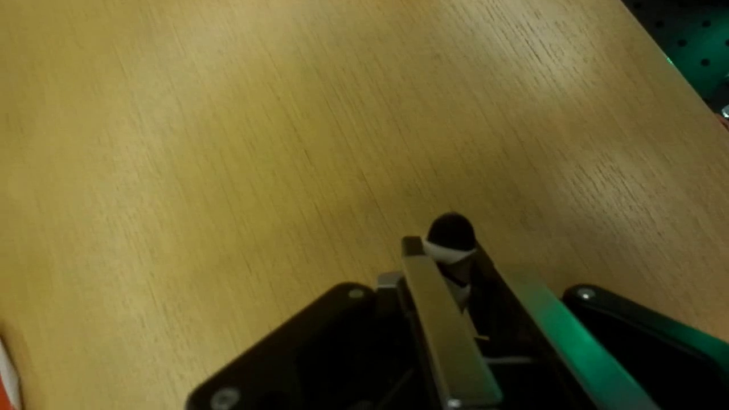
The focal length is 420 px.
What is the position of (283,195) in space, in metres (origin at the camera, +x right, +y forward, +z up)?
(-0.054, 0.270, 0.008)

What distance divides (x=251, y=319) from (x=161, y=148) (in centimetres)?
13.8

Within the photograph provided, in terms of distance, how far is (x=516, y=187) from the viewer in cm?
24.0

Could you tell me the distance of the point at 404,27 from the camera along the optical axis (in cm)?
27.0

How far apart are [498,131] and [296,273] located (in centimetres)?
14.9

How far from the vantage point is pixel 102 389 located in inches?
10.91

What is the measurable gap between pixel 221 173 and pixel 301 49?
0.100 metres

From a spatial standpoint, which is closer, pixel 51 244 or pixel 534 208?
pixel 534 208

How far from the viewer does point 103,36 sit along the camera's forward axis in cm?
32.2

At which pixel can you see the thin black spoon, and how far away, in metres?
(451, 231), 0.148 metres

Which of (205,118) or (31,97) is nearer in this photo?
(205,118)

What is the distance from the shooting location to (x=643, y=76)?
235 millimetres

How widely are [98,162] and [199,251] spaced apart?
0.109 metres

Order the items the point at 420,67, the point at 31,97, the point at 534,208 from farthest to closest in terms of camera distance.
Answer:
the point at 31,97
the point at 420,67
the point at 534,208

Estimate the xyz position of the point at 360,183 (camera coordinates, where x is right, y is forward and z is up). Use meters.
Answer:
(-0.004, 0.260, 0.016)

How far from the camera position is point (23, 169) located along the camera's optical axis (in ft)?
1.049

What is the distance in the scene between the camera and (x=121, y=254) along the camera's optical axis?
0.289 metres

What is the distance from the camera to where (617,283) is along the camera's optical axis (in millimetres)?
222
